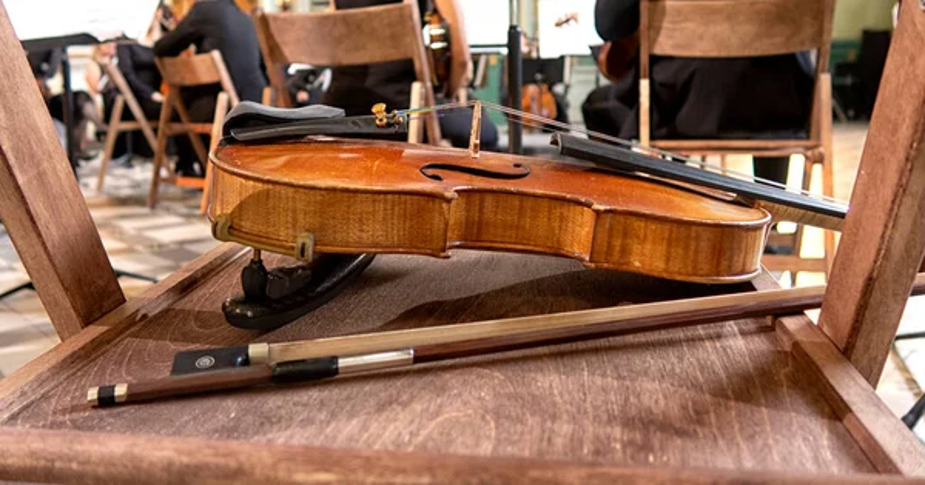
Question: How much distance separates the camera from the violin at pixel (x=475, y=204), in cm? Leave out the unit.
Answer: 77.0

